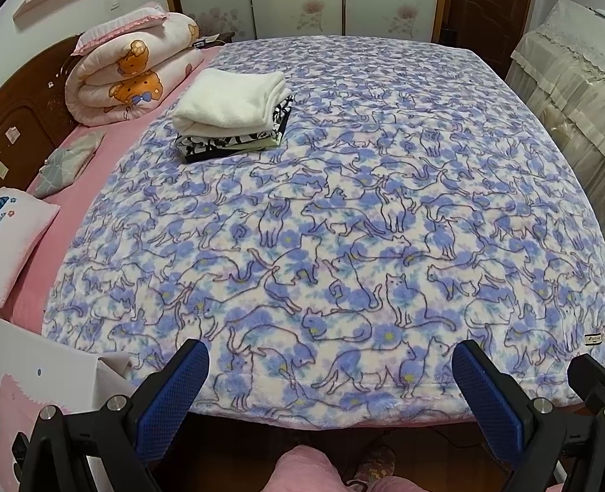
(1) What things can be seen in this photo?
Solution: A bed with a patterned blanket, a folded quilt, pillows, a stack of folded fabric, a wooden headboard, cabinet doors with flower designs, a person's legs and two gripper jaws.
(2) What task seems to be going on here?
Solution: Making or tidying a bed
(3) From this vantage point, how far off is the surface at <248, 283>? Use centimetres. A rough figure will do.
Solution: About 52cm
(4) Length of the straight line joining the surface at <517, 314> and the surface at <229, 147>? Use centimetres. A rough figure will do.
Solution: About 78cm
(5) If I'm looking through this camera, how far away is the rolled bear-print quilt at <130, 72>? Use centimetres. A rough figure will do.
Solution: About 88cm
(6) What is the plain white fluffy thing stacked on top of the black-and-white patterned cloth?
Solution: A folded white blanket or towel
